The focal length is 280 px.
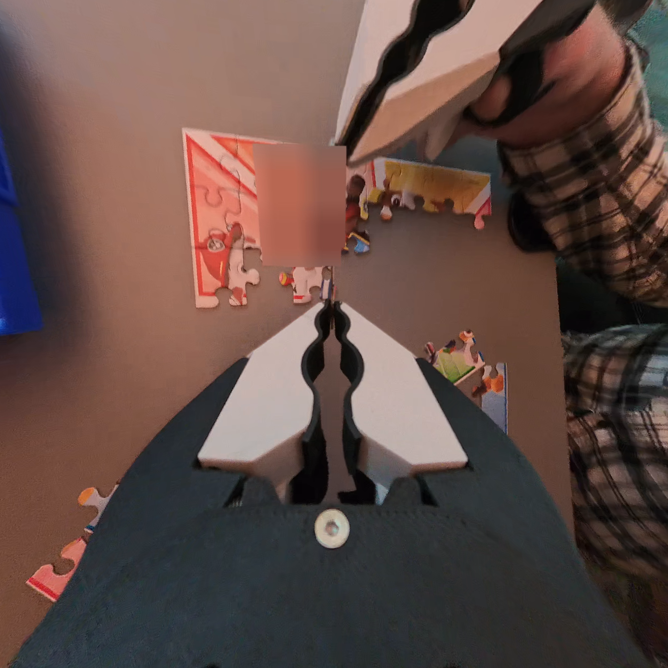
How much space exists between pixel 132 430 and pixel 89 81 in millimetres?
214

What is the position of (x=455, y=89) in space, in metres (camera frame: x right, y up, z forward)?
(0.046, 0.093, 0.107)

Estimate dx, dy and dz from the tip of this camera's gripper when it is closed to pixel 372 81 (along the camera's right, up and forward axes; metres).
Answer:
(0.014, 0.079, -0.047)

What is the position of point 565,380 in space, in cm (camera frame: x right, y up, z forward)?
(35.1, -7.0, 42.5)

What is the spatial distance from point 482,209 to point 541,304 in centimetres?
12.0

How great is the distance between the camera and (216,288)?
193 millimetres

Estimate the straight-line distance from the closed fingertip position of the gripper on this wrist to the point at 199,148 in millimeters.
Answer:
146

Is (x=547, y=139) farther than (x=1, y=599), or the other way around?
(x=547, y=139)

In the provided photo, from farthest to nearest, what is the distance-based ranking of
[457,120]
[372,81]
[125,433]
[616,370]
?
1. [616,370]
2. [125,433]
3. [457,120]
4. [372,81]

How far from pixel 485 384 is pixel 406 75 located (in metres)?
0.26

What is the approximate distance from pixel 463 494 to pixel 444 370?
214 millimetres

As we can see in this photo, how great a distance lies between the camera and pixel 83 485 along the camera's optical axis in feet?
0.56

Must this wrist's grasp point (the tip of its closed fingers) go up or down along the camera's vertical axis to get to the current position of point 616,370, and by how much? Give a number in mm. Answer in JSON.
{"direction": "down", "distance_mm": 64}

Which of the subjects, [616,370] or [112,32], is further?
[616,370]

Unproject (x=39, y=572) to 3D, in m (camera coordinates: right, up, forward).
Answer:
(-0.174, -0.140, 0.165)

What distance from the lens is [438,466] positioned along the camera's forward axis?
63mm

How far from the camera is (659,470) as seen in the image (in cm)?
32.1

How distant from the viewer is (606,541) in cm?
39.9

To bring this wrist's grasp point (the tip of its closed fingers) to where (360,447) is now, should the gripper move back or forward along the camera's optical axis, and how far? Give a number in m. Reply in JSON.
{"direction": "back", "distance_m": 0.082}

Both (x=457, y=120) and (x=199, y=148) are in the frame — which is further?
(x=199, y=148)

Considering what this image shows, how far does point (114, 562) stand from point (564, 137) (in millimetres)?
318

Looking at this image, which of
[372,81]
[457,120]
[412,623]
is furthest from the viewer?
[457,120]

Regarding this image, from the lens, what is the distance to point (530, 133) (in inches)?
8.18

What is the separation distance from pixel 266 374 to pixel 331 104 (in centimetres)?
23.0

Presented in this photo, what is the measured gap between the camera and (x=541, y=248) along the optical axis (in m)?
0.29

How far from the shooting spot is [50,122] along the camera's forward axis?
162 millimetres

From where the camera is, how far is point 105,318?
0.17 meters
